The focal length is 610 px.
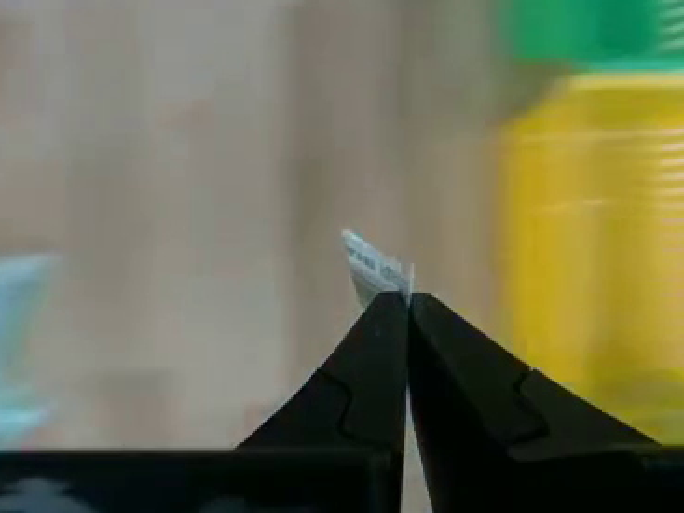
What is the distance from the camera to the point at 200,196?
223mm

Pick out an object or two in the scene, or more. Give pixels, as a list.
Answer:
- sachet [368, 260]

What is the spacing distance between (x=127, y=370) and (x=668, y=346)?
0.817 feet

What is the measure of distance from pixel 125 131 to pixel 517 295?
175 millimetres

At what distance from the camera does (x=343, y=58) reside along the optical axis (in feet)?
0.767

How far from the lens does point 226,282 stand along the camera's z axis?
0.230 m

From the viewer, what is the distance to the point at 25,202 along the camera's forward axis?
0.671ft

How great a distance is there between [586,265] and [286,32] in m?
0.170

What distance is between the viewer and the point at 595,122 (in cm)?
26.4

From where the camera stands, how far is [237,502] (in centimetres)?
3.7

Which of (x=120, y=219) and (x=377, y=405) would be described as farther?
(x=120, y=219)

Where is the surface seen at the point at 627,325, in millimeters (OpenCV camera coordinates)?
(139, 33, 292)

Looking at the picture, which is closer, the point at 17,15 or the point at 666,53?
the point at 17,15

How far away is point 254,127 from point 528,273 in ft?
0.436

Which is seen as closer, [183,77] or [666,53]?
[183,77]

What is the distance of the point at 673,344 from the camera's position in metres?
0.294

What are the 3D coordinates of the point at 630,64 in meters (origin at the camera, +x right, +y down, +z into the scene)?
(0.102, -0.068, 0.207)

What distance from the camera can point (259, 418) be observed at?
24.1 centimetres
